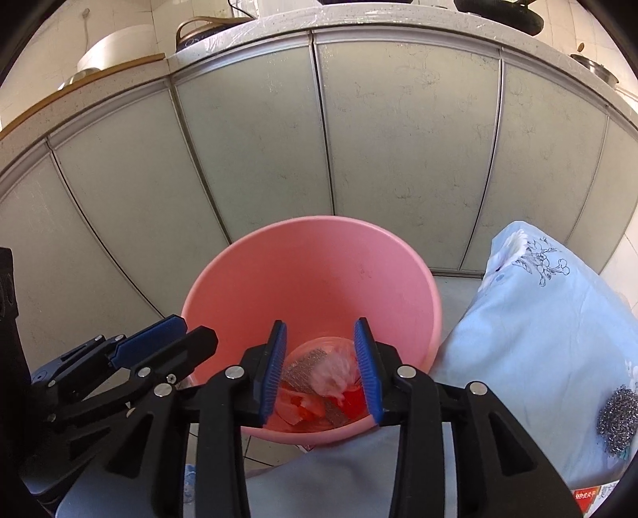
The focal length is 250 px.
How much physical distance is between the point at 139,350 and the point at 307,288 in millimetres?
228

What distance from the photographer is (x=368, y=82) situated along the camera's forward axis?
0.390 metres

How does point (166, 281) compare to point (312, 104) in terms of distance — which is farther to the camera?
point (166, 281)

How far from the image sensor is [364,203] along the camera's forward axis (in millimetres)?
613

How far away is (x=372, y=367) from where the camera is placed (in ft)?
0.274

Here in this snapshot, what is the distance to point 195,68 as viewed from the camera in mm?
393

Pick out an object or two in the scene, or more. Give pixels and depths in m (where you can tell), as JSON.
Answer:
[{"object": "trash", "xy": [319, 382]}, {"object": "steel scouring ball", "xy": [615, 418]}, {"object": "pink bucket", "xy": [319, 255], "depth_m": 0.293}]

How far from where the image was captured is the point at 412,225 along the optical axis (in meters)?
0.628

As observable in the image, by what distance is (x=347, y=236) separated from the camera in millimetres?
268

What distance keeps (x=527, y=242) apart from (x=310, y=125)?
0.477m

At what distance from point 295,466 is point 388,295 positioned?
201 millimetres

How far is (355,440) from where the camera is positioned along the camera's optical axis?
0.384 ft

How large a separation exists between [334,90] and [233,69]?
0.236m

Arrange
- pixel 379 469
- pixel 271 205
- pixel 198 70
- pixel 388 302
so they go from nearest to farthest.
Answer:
pixel 379 469, pixel 388 302, pixel 198 70, pixel 271 205

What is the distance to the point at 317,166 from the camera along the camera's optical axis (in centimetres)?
56.2

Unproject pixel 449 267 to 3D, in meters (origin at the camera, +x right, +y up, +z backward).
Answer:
(0.416, -0.016, -0.708)

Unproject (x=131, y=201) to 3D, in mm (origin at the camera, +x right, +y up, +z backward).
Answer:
(-411, 135, -409)

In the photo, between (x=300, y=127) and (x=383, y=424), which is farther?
(x=300, y=127)
